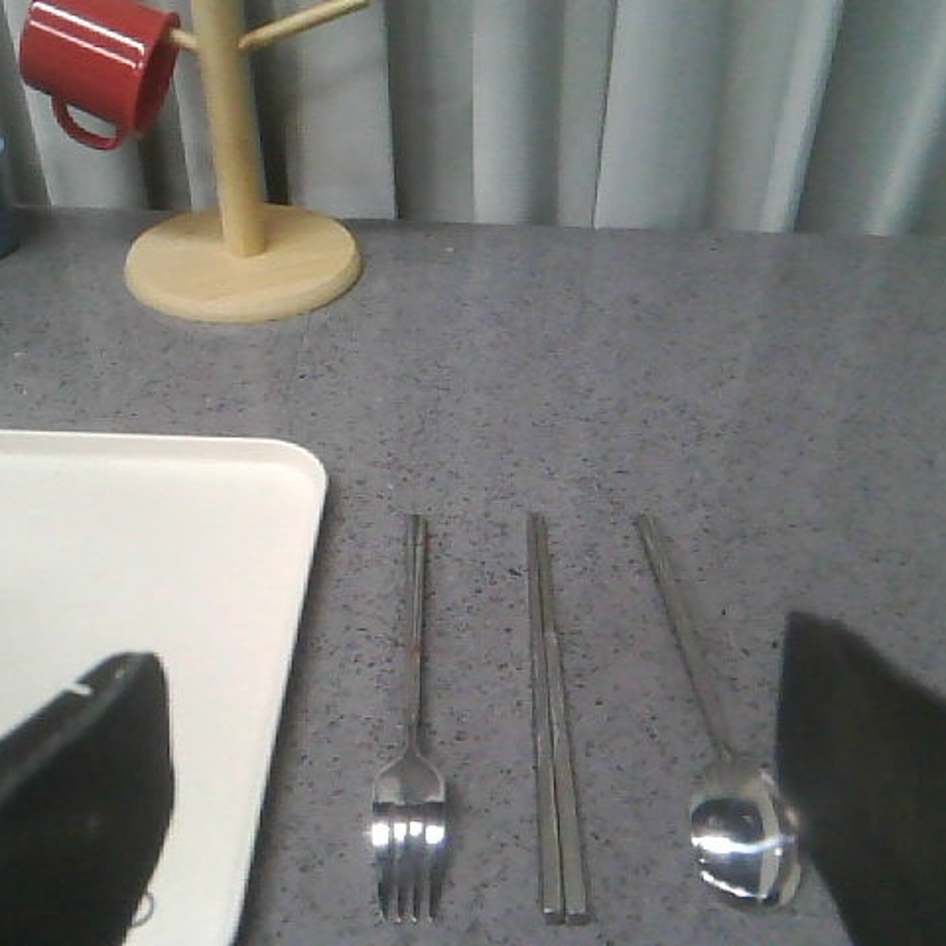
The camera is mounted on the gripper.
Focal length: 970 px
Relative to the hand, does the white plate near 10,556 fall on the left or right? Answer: Left.
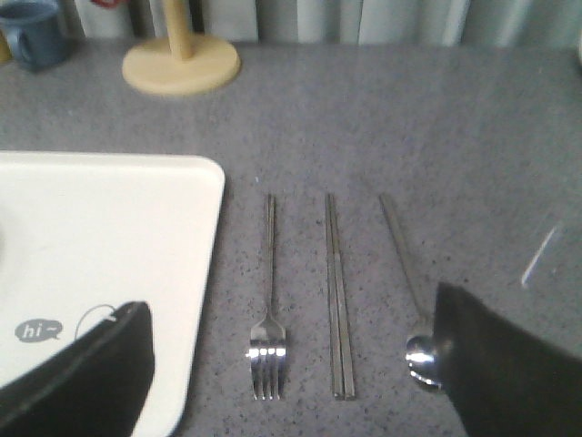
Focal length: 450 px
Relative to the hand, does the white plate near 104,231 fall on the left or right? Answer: Left.
